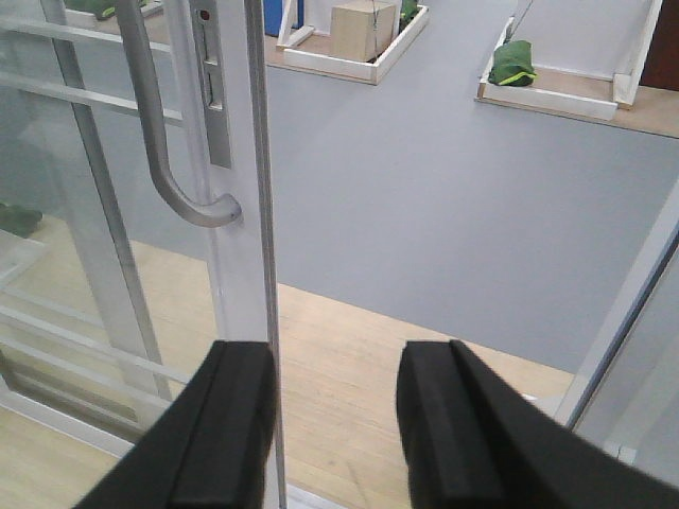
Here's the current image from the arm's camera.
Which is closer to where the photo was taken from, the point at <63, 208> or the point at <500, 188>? The point at <63, 208> is nearer the lens.
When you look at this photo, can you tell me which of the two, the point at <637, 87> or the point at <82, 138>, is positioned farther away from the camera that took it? That's the point at <637, 87>.
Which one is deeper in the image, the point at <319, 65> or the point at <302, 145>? The point at <319, 65> is farther.
